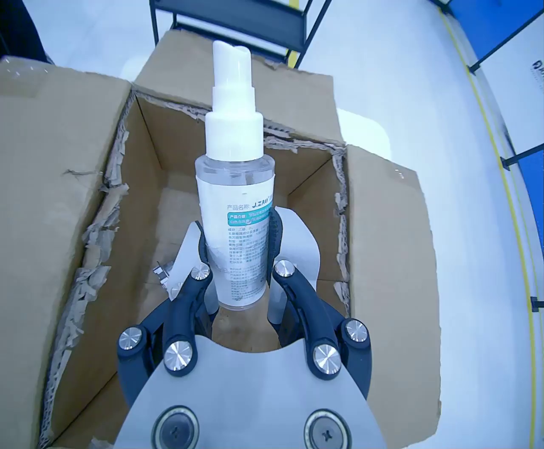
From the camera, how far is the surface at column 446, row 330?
1202 mm
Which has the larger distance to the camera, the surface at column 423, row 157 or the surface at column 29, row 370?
the surface at column 423, row 157
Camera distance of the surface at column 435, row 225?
1364 mm
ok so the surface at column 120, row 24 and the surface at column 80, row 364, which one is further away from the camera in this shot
the surface at column 120, row 24
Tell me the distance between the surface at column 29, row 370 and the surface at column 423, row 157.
2097 mm
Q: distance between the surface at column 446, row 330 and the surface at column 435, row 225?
686 mm
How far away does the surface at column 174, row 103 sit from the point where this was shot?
204 mm
